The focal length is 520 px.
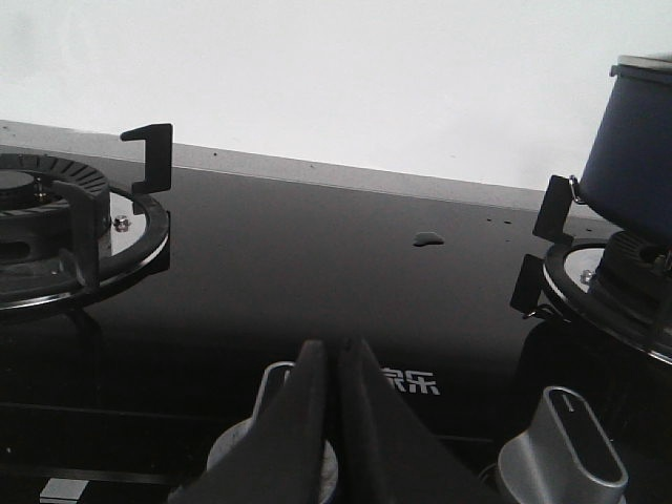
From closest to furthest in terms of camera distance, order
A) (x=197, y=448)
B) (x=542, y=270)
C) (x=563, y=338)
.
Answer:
(x=197, y=448) → (x=563, y=338) → (x=542, y=270)

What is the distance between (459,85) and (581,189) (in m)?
0.241

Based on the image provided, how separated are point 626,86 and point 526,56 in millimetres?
262

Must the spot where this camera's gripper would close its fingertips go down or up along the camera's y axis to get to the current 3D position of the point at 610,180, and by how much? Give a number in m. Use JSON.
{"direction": "up", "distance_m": 0.063}

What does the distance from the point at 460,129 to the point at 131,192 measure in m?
0.349

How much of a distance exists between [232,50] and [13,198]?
0.944ft

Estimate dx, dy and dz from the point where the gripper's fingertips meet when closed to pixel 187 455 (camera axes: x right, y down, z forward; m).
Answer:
(-0.053, 0.047, 0.071)

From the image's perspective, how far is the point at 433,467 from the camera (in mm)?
69

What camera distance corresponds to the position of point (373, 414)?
82 millimetres

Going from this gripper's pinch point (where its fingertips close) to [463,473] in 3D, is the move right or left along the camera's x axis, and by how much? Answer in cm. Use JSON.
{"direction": "right", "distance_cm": 1.7}

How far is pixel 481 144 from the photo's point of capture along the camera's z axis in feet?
1.865

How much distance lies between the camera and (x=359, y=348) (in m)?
0.109

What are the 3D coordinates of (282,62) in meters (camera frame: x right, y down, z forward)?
(-0.054, -0.169, 0.522)

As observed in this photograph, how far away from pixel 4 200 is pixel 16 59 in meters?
0.299

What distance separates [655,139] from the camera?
10.82 inches

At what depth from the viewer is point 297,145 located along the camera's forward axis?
0.559 meters

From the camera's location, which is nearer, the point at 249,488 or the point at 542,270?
the point at 249,488

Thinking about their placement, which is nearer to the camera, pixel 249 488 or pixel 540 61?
pixel 249 488

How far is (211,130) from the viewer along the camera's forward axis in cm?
54.6

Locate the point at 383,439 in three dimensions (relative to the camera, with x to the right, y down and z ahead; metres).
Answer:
(0.007, 0.030, 0.075)

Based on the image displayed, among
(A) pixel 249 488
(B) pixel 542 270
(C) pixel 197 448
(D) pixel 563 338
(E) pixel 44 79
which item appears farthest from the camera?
(E) pixel 44 79

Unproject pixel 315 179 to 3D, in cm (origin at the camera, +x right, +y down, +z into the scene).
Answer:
(-2.1, -5.1, 50.9)

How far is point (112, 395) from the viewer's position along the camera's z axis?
0.209 meters

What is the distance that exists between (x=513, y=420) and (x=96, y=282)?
0.688 feet

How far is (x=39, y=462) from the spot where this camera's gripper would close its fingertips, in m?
0.125

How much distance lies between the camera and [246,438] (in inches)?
2.95

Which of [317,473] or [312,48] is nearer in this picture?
[317,473]
